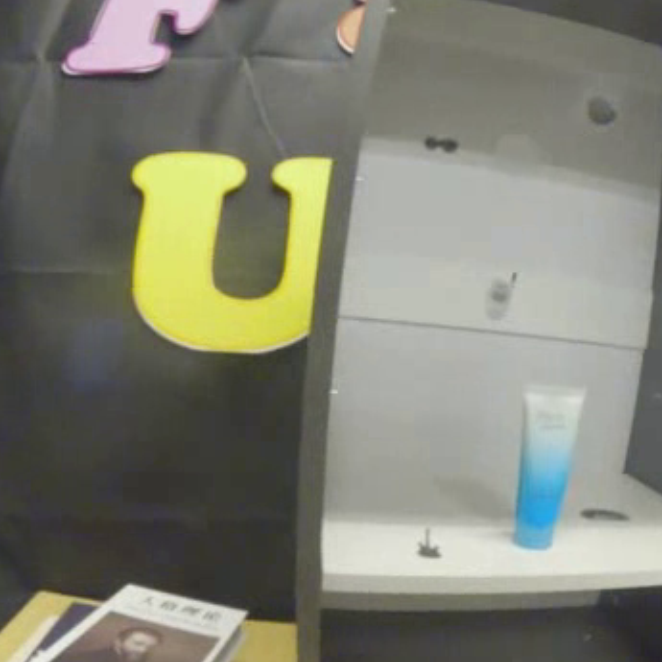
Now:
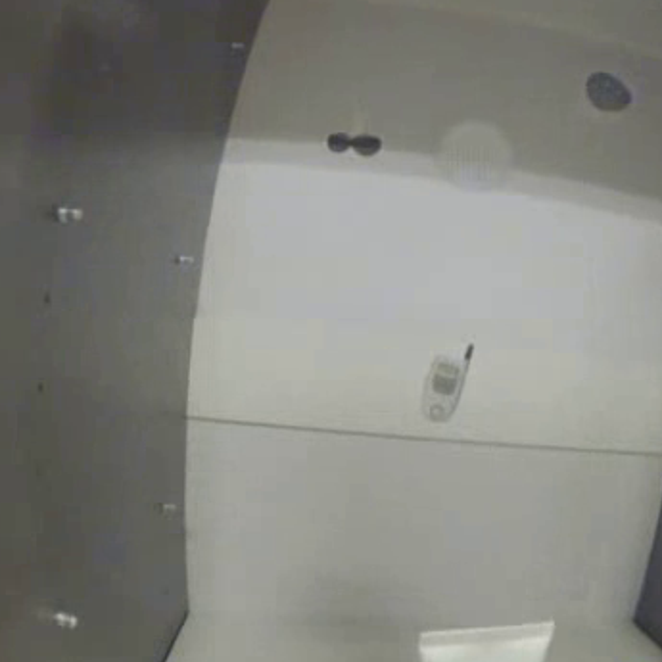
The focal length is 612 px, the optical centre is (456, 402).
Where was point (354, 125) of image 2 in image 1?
[441, 131]
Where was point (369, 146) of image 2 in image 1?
[450, 146]
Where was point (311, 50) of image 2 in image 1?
[410, 80]
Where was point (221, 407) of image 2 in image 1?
[355, 310]
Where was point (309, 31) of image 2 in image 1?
[408, 66]
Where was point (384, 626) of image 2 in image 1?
[457, 465]
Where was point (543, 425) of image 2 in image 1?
[561, 326]
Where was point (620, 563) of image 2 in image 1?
[613, 425]
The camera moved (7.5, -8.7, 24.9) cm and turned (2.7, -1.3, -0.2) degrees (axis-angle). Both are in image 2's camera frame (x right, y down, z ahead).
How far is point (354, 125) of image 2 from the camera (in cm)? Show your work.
Match in image 1: (441, 131)
Lens distortion: too large to triangulate
Estimated depth ≈ 40.8 cm
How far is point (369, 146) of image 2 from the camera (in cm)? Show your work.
Match in image 1: (450, 146)
Lens distortion: too large to triangulate
Estimated depth ≈ 41.2 cm
